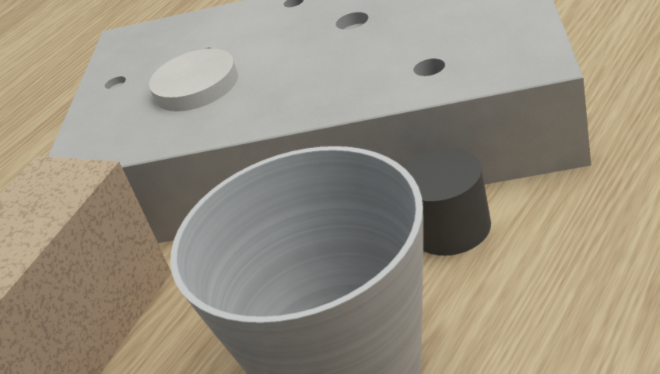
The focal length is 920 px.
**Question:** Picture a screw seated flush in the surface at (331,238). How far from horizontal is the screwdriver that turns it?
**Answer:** 11 degrees

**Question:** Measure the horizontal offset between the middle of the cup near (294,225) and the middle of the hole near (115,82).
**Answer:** 7.3 in

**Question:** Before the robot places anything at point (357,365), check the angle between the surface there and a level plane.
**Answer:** 79 degrees

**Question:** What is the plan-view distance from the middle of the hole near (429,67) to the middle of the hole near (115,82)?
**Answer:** 5.9 in

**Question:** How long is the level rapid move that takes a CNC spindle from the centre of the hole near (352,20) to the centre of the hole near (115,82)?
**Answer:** 4.4 in

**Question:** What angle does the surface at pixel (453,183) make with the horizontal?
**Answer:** 0 degrees

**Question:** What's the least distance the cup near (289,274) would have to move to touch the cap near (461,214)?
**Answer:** 1.1 in

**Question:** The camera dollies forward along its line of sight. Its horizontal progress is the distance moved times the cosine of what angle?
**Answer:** 36 degrees

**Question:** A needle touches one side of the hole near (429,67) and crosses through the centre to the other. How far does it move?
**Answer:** 0.5 in

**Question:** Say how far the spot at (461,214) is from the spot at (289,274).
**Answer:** 2.6 in

